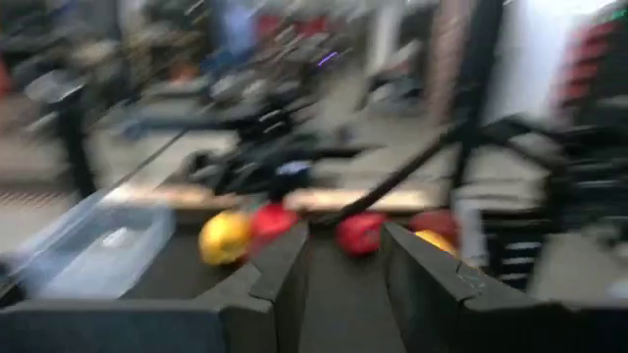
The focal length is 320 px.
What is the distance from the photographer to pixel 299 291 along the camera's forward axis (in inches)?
3.33

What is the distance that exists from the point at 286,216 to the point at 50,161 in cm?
331.8

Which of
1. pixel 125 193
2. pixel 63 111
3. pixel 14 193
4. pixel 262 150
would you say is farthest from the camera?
pixel 14 193

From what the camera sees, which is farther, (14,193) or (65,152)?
(14,193)

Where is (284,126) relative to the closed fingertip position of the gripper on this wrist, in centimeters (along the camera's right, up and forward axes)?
(-6.3, 10.4, 40.8)

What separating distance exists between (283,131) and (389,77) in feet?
14.729

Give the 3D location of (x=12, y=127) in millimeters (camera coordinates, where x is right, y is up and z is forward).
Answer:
(-3346, 563, 3457)

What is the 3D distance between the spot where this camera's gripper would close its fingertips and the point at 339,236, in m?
0.524

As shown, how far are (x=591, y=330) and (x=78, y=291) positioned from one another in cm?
56.9

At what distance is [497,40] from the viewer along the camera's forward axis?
1.700 feet

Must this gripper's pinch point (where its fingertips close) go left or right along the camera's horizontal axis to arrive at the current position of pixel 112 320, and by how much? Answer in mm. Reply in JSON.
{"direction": "left", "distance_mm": 32}

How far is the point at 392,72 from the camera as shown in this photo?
4.607 metres

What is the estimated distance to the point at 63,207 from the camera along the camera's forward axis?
2.208 meters

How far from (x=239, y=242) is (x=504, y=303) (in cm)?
51.5

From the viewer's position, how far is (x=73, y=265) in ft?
1.527

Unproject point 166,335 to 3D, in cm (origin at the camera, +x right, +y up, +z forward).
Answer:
(-1.7, -1.7, 3.5)

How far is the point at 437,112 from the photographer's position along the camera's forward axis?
4708 millimetres

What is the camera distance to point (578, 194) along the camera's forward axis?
2.114 feet

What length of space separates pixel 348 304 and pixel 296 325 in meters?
0.420

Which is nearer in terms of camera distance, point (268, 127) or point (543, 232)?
point (268, 127)

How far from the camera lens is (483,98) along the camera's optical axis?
1.811ft

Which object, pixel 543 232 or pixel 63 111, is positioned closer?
pixel 543 232

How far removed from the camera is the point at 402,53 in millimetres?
4519

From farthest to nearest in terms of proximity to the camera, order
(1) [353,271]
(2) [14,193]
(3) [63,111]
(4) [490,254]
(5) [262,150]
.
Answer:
(2) [14,193]
(3) [63,111]
(4) [490,254]
(1) [353,271]
(5) [262,150]

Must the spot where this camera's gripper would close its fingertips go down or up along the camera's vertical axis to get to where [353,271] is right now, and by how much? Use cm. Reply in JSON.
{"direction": "down", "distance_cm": 13.7}

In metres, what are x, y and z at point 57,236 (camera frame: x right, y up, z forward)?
(-0.390, -0.087, 0.473)

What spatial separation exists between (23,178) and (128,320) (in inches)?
136.39
